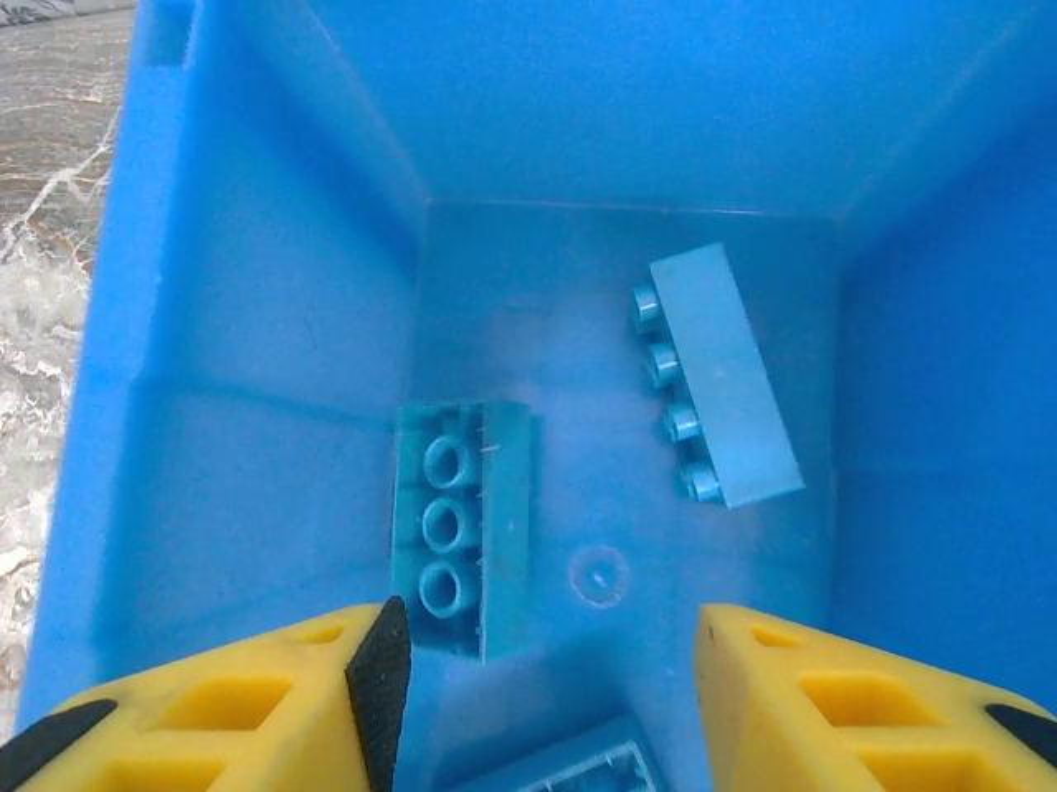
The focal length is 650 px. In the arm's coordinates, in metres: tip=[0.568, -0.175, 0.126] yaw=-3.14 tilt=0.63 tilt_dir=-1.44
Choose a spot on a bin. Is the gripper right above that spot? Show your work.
Bin: at (380, 207)
Going straight down, the gripper lands at: (575, 577)
Gap right in the image ≈ -0.047 m
Gap up in the image ≈ 0.095 m
Image right, in the arm's axes = (cos(yaw), sin(yaw)) = (cos(-3.14), sin(-3.14)) = (-1.000, -0.002)
Image up, in the arm's axes = (-sin(yaw), cos(yaw)) = (0.002, -1.000)
Move = gap right × image right + gap up × image up = -0.047 × (-1.000, -0.002) + 0.095 × (0.002, -1.000) = (0.047, -0.095) m
Goal = tip + move = (0.568, -0.175) + (0.047, -0.095) = (0.615, -0.270) m
Length of the move = √(0.047² + (-0.095)²) = 0.106 m
Lined up (within 0.02 m)? 0.106 ≥ 0.02, so no
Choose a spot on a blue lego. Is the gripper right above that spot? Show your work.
Blue lego: at (606, 758)
Going straight down, the gripper lands at: (575, 577)
Gap right in the image ≈ 0.008 m
Gap up in the image ≈ -0.042 m
Image right, in the arm's axes = (cos(yaw), sin(yaw)) = (cos(-3.14), sin(-3.14)) = (-1.000, -0.002)
Image up, in the arm's axes = (-sin(yaw), cos(yaw)) = (0.002, -1.000)
Move = gap right × image right + gap up × image up = 0.008 × (-1.000, -0.002) + (-0.042) × (0.002, -1.000) = (-0.008, 0.042) m
Goal = tip + move = (0.568, -0.175) + (-0.008, 0.042) = (0.560, -0.133) m
Length of the move = √((-0.008)² + 0.042²) = 0.043 m
Lined up (within 0.02 m)? 0.043 ≥ 0.02, so no
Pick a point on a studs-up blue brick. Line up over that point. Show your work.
Studs-up blue brick: at (724, 428)
Going straight down, the gripper lands at: (575, 577)
Gap right in the image ≈ 0.037 m
Gap up in the image ≈ 0.039 m
Image right, in the arm's axes = (cos(yaw), sin(yaw)) = (cos(-3.14), sin(-3.14)) = (-1.000, -0.002)
Image up, in the arm's axes = (-sin(yaw), cos(yaw)) = (0.002, -1.000)
Move = gap right × image right + gap up × image up = 0.037 × (-1.000, -0.002) + 0.039 × (0.002, -1.000) = (-0.037, -0.039) m
Goal = tip + move = (0.568, -0.175) + (-0.037, -0.039) = (0.531, -0.214) m
Length of the move = √((-0.037)² + (-0.039)²) = 0.054 m
Lined up to begin with (within 0.02 m)? 0.054 ≥ 0.02, so no
